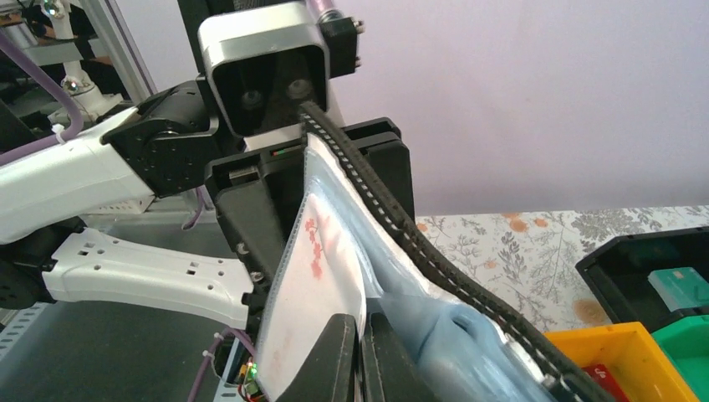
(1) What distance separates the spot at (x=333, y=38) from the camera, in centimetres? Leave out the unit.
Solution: 13.0
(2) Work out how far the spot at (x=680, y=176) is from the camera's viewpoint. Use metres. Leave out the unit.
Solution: 0.620
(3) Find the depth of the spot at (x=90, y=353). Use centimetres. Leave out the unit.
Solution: 50.4
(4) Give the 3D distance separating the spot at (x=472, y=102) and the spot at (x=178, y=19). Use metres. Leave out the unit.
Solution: 0.454
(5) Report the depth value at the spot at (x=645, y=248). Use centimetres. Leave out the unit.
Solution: 47.6
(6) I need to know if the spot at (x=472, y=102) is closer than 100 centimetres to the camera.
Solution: Yes
